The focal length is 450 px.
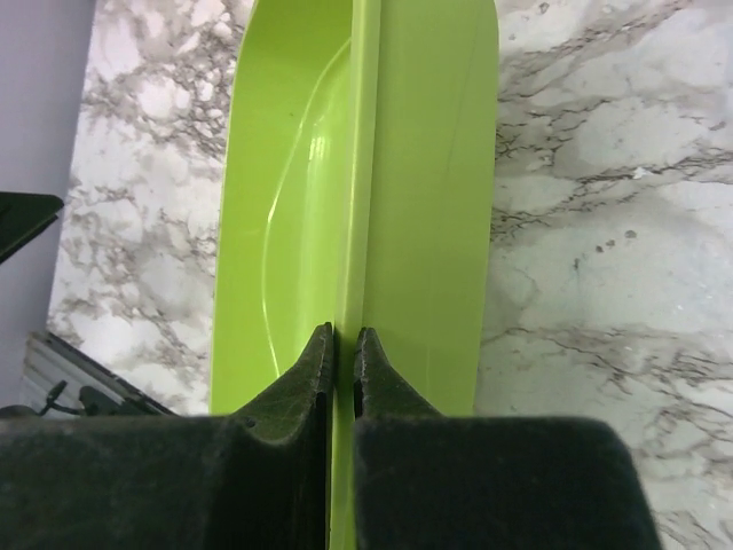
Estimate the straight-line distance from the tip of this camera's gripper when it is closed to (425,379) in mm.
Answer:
39

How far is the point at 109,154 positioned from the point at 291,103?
16.49 inches

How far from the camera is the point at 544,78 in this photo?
0.993ft

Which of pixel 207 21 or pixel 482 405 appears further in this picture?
pixel 207 21

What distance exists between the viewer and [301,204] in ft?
1.049

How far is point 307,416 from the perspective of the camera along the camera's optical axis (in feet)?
0.252

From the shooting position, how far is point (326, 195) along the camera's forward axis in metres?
0.303

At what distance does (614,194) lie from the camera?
10.91 inches

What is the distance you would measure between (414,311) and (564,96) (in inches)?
8.65

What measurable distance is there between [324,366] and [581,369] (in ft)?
0.758

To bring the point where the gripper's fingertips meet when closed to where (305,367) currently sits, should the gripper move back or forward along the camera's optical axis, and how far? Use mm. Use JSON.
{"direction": "back", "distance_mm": 44}

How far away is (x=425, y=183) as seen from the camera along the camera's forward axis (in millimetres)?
160

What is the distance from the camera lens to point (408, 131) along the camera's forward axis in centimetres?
15.6

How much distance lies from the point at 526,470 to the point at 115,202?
2.193 ft

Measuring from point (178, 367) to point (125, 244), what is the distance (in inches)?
7.34

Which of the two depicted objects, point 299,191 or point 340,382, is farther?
point 299,191

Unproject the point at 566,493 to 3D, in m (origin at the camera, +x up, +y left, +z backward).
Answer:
(-0.015, -0.013, -0.030)

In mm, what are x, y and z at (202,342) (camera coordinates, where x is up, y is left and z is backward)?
(-69, 181, -482)

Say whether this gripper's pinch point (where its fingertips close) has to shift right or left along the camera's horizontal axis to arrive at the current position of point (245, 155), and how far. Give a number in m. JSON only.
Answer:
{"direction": "left", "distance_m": 0.083}

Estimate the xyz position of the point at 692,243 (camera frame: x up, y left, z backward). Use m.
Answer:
(0.020, -0.185, -0.255)

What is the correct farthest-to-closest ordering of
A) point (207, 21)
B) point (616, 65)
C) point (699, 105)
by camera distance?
1. point (207, 21)
2. point (616, 65)
3. point (699, 105)

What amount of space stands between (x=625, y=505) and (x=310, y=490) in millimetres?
43

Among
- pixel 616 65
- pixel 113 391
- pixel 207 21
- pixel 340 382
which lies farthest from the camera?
pixel 113 391

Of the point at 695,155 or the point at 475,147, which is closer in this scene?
the point at 475,147

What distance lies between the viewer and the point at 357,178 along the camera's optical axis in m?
0.144

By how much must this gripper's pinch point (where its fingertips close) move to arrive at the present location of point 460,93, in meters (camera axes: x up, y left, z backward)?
(0.087, -0.039, -0.015)

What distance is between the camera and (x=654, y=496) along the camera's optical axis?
0.850ft
